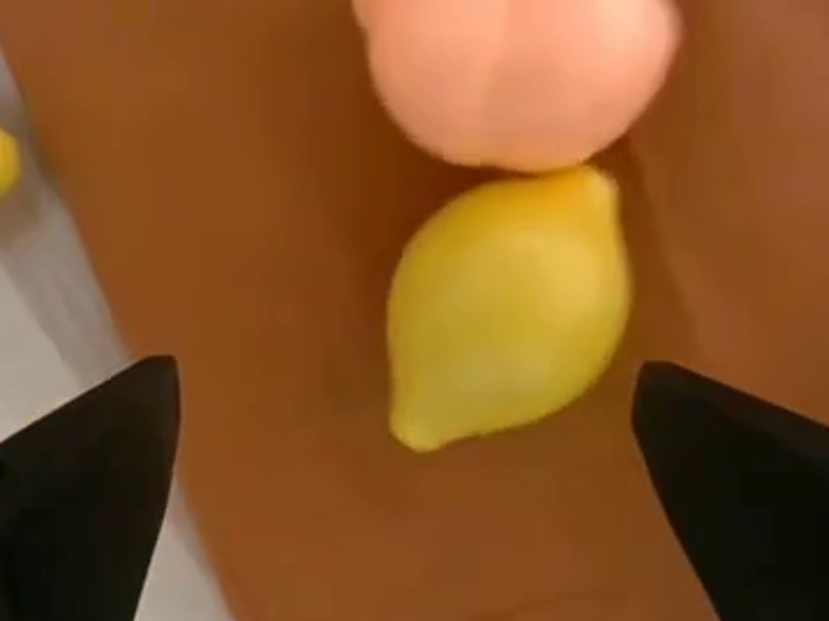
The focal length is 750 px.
Query: Please work out how wide the lemon is. Use metres. Round it.
Result: ~0.05m
Query: What's the camera depth reading for the apple? Use metres. Round it.
Result: ~0.12m
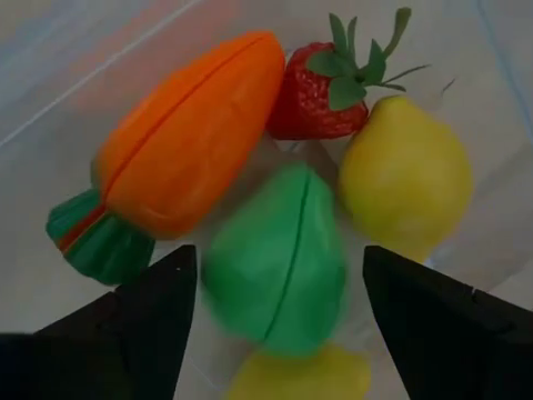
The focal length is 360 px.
Query: Please work out how wide the green round fruit is. Use metres. Round it.
Result: ~0.05m
Query: What's the camera depth reading for the green round fruit? Use metres. Round it.
Result: ~0.10m
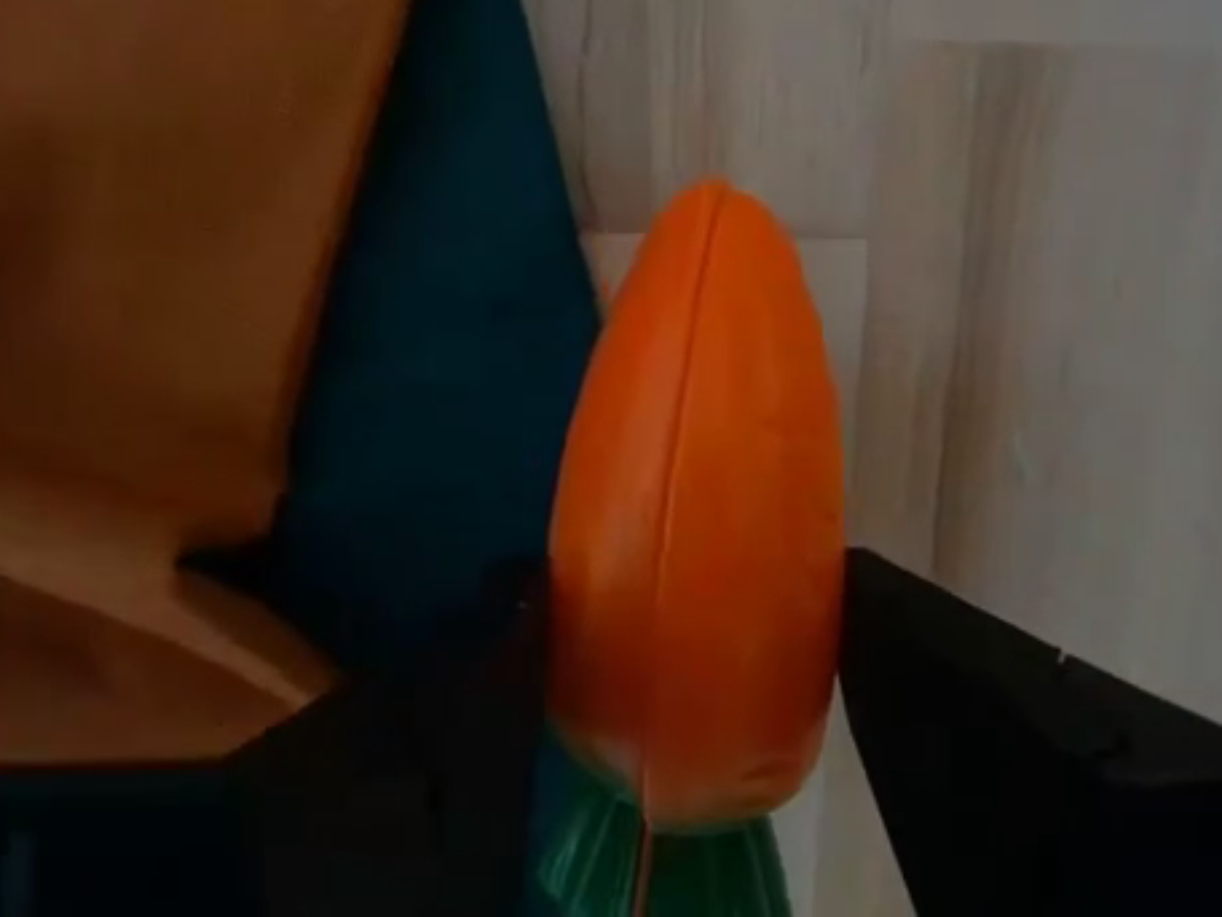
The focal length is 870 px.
Query: Please work out how wide the orange carrot is. Use metres. Round it.
Result: ~0.03m
Query: What's the camera depth reading for the orange carrot? Use metres. Round it.
Result: ~0.09m
